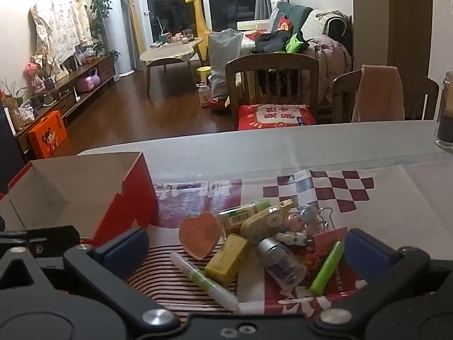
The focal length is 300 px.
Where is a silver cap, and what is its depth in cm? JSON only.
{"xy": [266, 246], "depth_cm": 39.4}
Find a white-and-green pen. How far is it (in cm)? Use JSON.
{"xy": [204, 279], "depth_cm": 36.4}
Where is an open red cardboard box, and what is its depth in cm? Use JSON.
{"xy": [92, 195], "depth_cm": 55.3}
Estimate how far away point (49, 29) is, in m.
2.752
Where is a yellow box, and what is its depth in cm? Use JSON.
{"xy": [227, 258], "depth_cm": 38.8}
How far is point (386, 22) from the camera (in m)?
1.950
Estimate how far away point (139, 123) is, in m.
2.845
